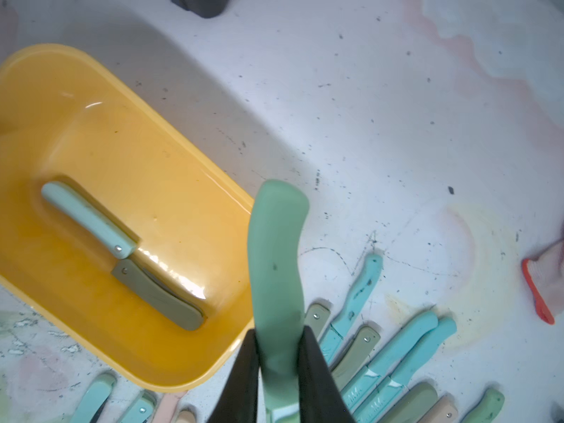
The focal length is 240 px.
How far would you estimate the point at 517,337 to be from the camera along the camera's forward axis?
275mm

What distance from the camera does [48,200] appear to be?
8.50 inches

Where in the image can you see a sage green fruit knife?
(276,256)

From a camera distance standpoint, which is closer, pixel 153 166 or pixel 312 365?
pixel 312 365

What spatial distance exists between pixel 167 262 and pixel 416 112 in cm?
28.7

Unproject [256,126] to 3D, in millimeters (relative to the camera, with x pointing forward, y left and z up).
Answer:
(231, 25, 78)

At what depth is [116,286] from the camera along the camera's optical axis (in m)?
0.223

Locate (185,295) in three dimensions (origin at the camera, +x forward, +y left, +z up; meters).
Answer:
(0.243, 0.100, -0.081)

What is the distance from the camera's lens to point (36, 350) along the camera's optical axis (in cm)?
24.1

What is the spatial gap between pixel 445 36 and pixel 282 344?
0.978 ft

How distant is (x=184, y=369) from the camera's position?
195 mm

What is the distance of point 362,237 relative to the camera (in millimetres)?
251

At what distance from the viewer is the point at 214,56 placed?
221 mm

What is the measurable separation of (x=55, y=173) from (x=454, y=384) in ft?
1.549

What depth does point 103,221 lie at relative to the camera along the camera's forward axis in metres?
0.221

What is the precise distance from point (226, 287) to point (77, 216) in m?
0.155

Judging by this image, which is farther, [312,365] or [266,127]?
[266,127]
